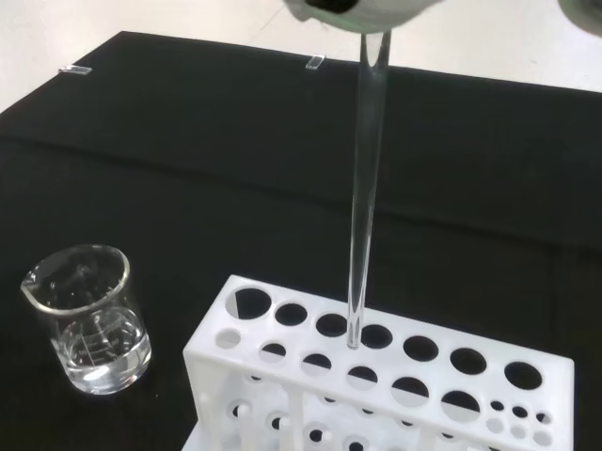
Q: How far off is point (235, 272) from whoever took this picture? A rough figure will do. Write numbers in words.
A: Fifty-four centimetres.
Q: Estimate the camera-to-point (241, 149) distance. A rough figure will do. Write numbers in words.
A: Sixty-nine centimetres.
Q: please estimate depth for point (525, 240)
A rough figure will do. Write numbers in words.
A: Fifty-six centimetres.
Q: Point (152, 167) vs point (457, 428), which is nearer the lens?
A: Point (457, 428).
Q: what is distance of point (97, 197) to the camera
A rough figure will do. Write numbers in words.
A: Sixty-three centimetres.
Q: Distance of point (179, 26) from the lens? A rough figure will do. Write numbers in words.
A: Two hundred eighty-four centimetres.
